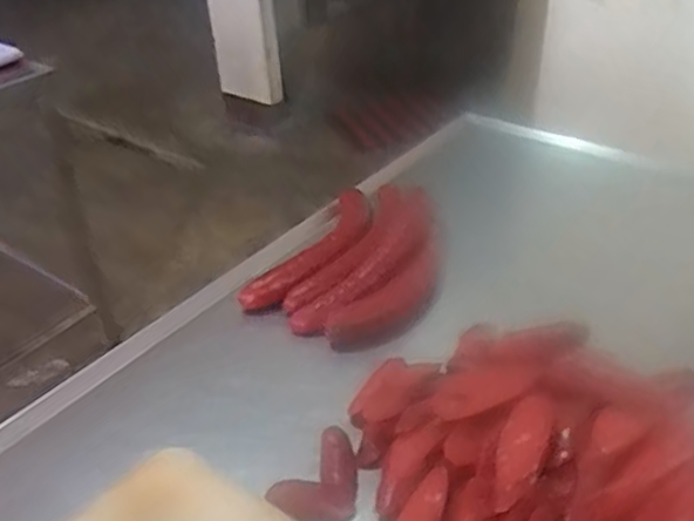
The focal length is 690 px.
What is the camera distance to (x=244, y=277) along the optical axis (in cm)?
81.2

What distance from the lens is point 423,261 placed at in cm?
79.3

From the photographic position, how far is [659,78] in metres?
2.143

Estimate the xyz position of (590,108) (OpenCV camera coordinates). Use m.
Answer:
(0.798, -0.498, 2.264)

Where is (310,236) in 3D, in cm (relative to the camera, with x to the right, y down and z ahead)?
(-4.7, -3.0, 87.5)

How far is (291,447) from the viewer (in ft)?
2.125

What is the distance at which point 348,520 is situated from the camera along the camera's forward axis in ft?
1.789

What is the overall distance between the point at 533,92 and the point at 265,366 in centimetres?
189.2

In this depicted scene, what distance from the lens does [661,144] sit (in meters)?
2.179

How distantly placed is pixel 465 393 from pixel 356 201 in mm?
405

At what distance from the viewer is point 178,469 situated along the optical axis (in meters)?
0.557

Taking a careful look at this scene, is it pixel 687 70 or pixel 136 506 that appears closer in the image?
pixel 136 506

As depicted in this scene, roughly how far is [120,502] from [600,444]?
0.361 metres

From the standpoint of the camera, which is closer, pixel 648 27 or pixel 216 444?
pixel 216 444

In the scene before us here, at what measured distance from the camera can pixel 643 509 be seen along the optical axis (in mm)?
429

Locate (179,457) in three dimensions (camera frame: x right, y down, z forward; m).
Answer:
(-0.138, 0.163, 0.572)

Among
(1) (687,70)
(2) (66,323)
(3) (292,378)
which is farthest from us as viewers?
(1) (687,70)

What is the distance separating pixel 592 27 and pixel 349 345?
1814 mm

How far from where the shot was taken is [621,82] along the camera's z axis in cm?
219.2

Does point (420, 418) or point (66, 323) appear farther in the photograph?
point (66, 323)

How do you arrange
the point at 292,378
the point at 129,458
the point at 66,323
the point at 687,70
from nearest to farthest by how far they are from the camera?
the point at 129,458
the point at 292,378
the point at 66,323
the point at 687,70

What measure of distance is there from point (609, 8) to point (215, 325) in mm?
1852

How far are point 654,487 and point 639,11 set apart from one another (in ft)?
6.625
